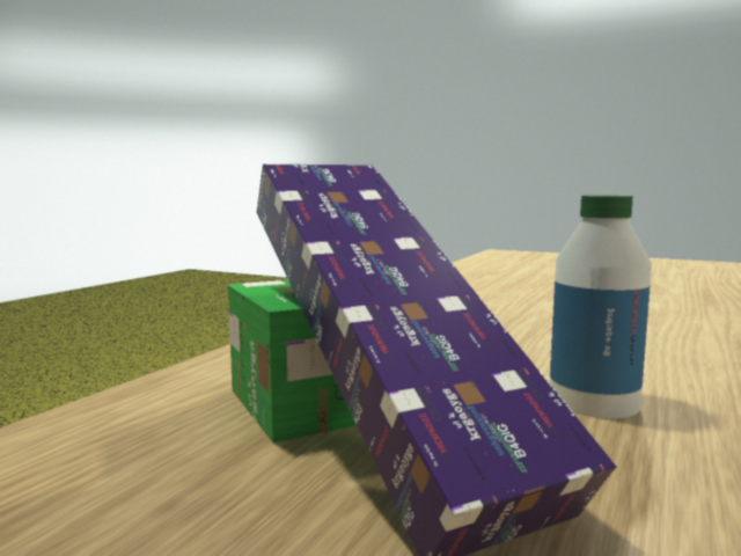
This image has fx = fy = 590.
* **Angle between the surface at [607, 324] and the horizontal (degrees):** 90
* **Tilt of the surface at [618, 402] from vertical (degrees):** 0
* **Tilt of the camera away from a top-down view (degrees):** 81
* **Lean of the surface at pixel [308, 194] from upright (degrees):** 60
